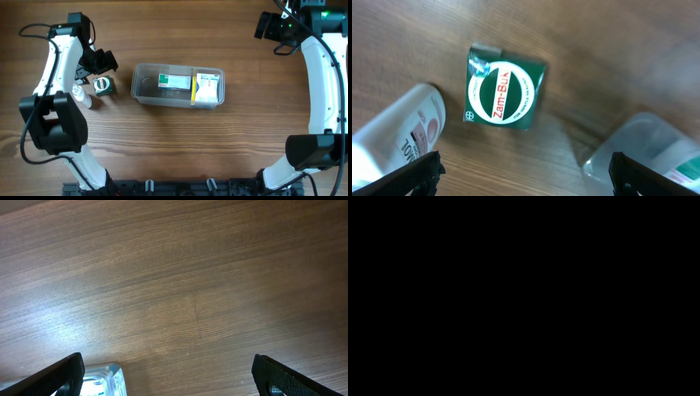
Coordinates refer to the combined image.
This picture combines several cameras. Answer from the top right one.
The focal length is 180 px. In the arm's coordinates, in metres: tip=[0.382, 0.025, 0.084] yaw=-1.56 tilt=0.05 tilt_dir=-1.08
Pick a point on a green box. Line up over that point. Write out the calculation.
Green box: pixel (503, 92)
Going straight down, the gripper lands at: (522, 104)
Gap right in the picture ≈ -0.016 m
Gap up in the picture ≈ 0.011 m
Picture right, in the arm's axes = (cos(yaw), sin(yaw)) = (cos(-1.56), sin(-1.56)) = (0.011, -1.000)
Picture up, in the arm's axes = (-sin(yaw), cos(yaw)) = (1.000, 0.011)
Move = gap right × picture right + gap up × picture up = -0.016 × (0.011, -1.000) + 0.011 × (1.000, 0.011) = (0.011, 0.016) m
Goal = tip + move = (0.382, 0.025) + (0.011, 0.016) = (0.393, 0.041) m
Distance to move = √(0.011² + 0.016²) = 0.019 m
Lined up to begin with (within 0.02 m)? 0.019 < 0.02, so yes
